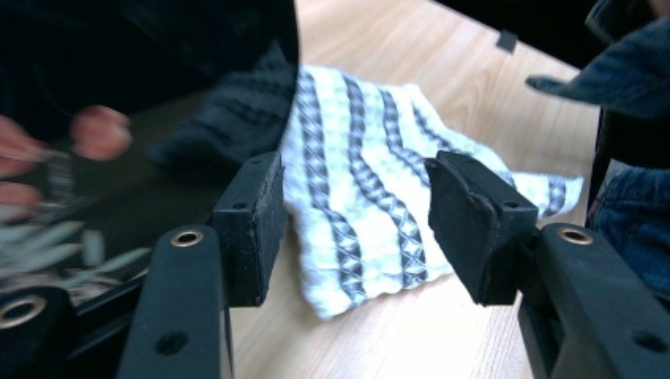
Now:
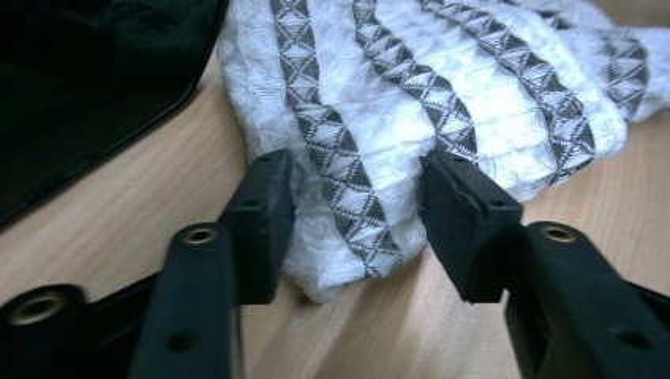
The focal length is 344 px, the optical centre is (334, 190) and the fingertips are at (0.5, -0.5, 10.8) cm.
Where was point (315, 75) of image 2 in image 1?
[327, 193]
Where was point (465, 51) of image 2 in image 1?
[414, 183]
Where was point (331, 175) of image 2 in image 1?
[342, 247]
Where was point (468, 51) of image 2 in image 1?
[415, 183]
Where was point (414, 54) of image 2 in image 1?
[384, 184]
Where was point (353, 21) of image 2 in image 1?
[348, 159]
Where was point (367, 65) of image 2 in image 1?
[357, 188]
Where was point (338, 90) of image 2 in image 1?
[341, 203]
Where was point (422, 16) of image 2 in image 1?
[390, 157]
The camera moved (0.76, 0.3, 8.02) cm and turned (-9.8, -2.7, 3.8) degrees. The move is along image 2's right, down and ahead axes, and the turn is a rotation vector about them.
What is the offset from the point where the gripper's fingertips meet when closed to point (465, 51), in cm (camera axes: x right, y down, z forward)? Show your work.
In image 1: (414, 183)
Lens distortion: small
Without the rotation = (414, 183) rotated by (9.8, 2.7, -3.8) degrees = (430, 117)
Parallax in y = 117 - 51 = 66 px
Pixels from centre = 117 - 190 = -73 px
Depth = (focal length · move down - pixels from centre · move ahead) / parallax = (344 · 0.3 - (-73) · 8.02) / 66 = (103.2 - (-585.46)) / 66 = 688.66 / 66 = 10.4 cm
Right of the camera = (x - centre x) · depth / focal length = (465 - 334) · 10.4 / 344 = 4.0 cm
Down from the camera = (y - centre y) · depth / focal length = (51 - 190) · 10.4 / 344 = -4.2 cm
Offset = (right, down, depth) - fingertips = (4.0, -4.2, 10.4) - (0.5, -0.5, 10.8) = (3.5, -3.7, -0.4) cm
Between the fingers? no
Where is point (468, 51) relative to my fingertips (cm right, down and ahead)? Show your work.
In image 1: (415, 183)
Lens distortion: small
Without the rotation = (415, 183) rotated by (9.8, 2.7, -3.8) degrees = (431, 117)
Parallax in y = 117 - 51 = 66 px
Pixels from centre = 117 - 190 = -73 px
Depth = (focal length · move down - pixels from centre · move ahead) / parallax = (344 · 0.3 - (-73) · 8.02) / 66 = (103.2 - (-585.46)) / 66 = 688.66 / 66 = 10.4 cm
Right of the camera = (x - centre x) · depth / focal length = (468 - 334) · 10.4 / 344 = 4.1 cm
Down from the camera = (y - centre y) · depth / focal length = (51 - 190) · 10.4 / 344 = -4.2 cm
Offset = (right, down, depth) - fingertips = (4.1, -4.2, 10.4) - (0.5, -0.5, 10.8) = (3.6, -3.7, -0.4) cm
Between the fingers? no
